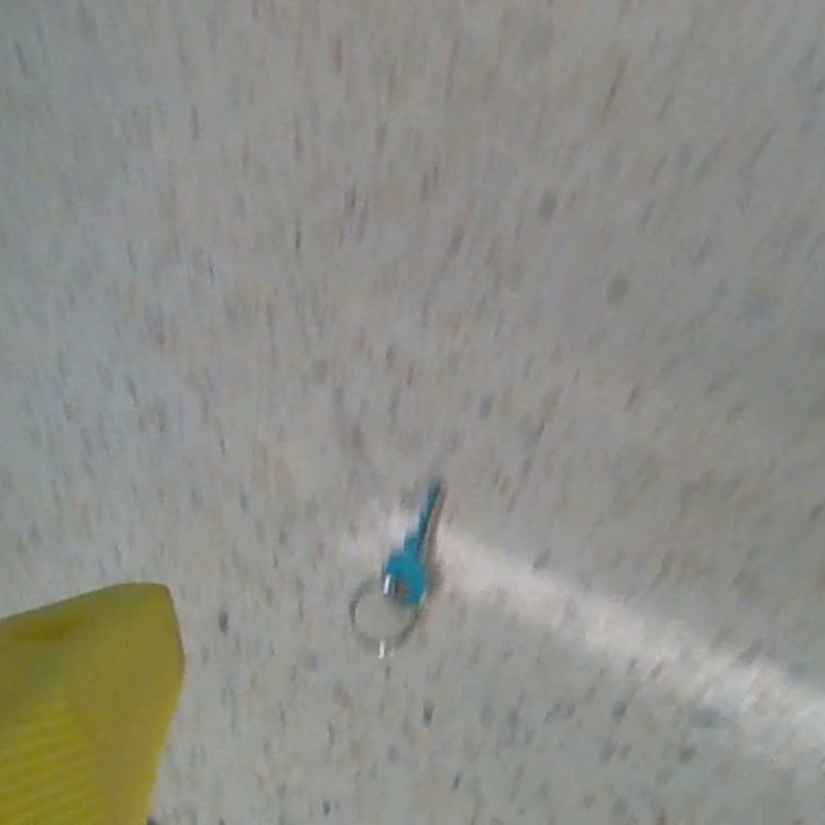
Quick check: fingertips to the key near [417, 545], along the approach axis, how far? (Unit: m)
0.086

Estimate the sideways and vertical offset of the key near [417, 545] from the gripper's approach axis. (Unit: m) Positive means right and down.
-0.019, 0.066

